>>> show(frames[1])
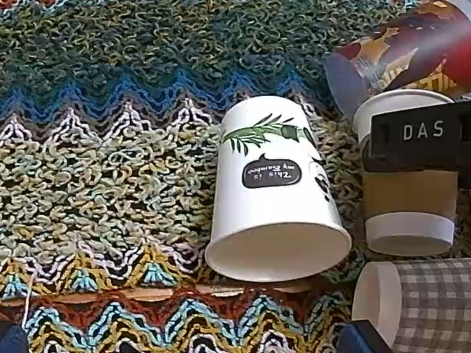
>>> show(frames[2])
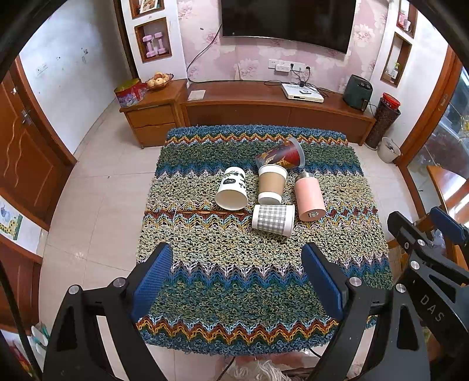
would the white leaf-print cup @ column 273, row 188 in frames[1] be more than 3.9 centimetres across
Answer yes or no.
Yes.

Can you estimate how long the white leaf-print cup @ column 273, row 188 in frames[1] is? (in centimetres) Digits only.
10.1

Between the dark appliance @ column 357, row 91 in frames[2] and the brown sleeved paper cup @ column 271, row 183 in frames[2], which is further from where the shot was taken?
dark appliance

